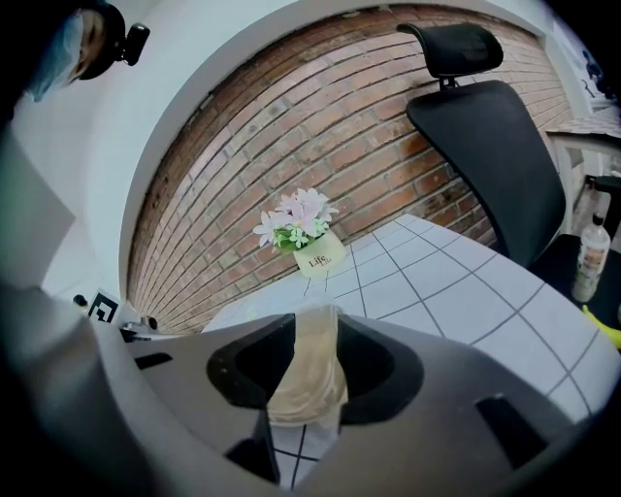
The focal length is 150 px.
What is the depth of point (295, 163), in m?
0.384
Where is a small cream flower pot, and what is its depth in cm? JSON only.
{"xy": [319, 259], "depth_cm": 33.1}
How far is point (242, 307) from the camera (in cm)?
46.0
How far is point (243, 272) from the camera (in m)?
0.544
